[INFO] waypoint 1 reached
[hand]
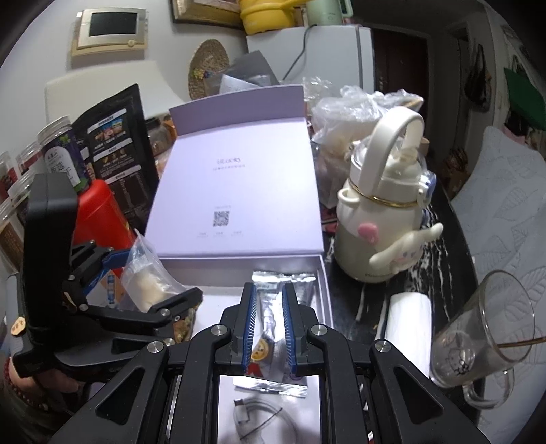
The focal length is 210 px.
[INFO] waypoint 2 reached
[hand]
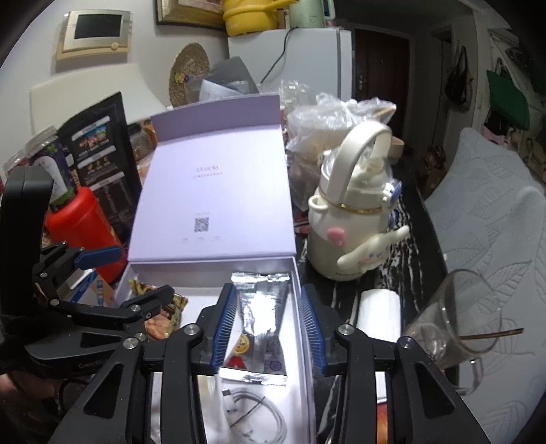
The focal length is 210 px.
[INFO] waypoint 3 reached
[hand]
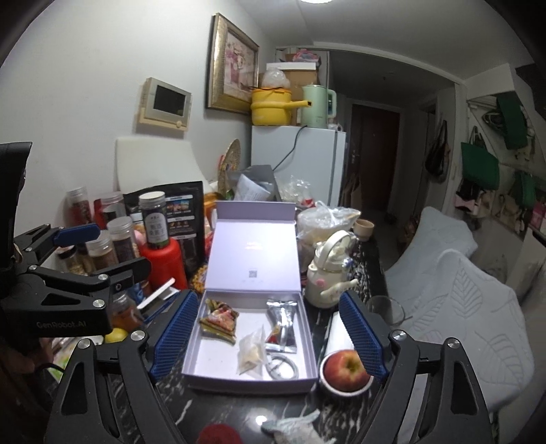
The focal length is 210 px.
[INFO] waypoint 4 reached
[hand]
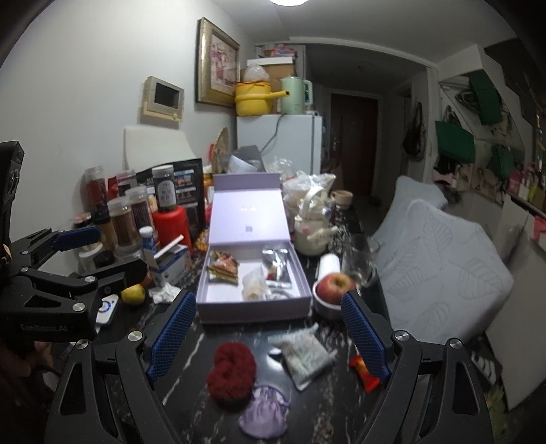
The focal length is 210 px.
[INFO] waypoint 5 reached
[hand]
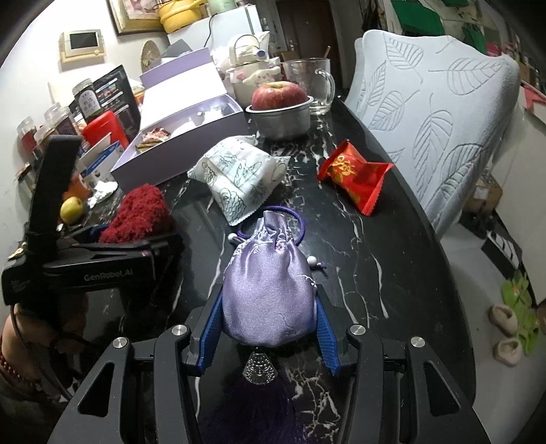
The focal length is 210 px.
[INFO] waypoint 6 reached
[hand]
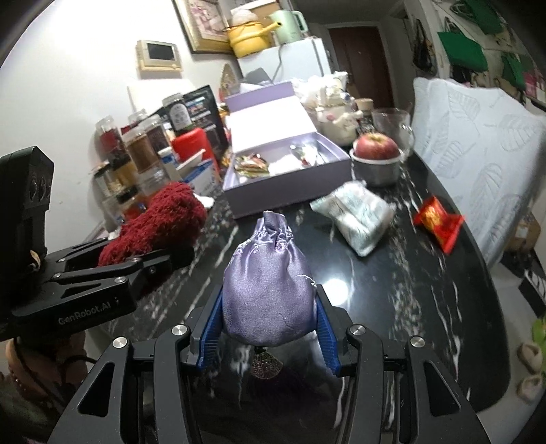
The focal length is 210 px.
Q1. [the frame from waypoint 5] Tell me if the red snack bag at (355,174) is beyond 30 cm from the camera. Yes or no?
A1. no

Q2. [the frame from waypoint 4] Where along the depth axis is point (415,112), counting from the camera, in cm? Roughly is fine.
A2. 162

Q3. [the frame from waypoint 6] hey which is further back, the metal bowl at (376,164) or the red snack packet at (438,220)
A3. metal bowl

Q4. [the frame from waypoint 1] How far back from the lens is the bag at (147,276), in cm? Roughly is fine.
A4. 16

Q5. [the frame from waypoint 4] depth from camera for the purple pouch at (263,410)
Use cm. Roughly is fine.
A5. 20

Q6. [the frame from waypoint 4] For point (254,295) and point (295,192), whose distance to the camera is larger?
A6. point (295,192)

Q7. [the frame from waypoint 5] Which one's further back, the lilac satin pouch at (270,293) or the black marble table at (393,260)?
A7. black marble table

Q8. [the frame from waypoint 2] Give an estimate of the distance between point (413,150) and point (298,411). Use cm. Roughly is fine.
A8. 353

